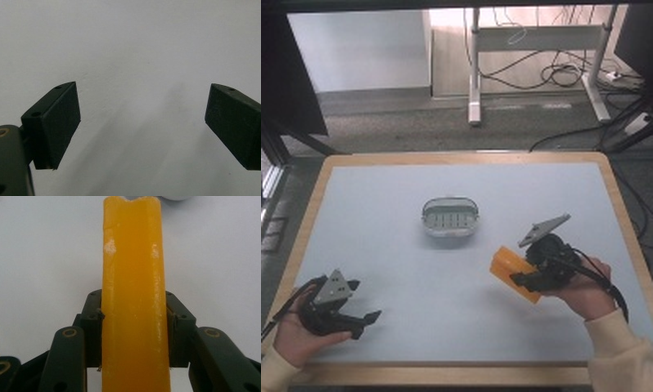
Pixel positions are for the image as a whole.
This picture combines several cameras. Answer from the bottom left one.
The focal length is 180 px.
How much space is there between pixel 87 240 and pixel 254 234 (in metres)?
0.207

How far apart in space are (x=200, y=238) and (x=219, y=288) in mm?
67

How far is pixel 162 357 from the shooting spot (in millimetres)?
78

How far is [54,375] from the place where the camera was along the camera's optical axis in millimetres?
49

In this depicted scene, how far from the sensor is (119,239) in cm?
8.6

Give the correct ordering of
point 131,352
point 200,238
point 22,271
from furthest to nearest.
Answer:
point 200,238, point 22,271, point 131,352

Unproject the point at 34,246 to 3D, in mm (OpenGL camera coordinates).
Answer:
(-123, 61, -215)

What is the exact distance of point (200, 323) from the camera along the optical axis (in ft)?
0.655

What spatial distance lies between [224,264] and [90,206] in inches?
7.27

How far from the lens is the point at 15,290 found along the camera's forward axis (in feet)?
0.653

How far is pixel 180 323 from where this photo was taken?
7.6 centimetres

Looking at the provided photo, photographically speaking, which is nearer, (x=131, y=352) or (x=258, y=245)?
(x=131, y=352)

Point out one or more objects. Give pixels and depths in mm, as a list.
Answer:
- orange block (133,278): 84 mm

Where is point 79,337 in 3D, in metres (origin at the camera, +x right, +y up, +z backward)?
(-0.020, -0.017, -0.067)

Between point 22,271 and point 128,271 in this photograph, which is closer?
point 128,271

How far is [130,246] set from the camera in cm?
8.6

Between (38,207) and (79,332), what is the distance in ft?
0.765

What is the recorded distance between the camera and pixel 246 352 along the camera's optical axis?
0.194 meters
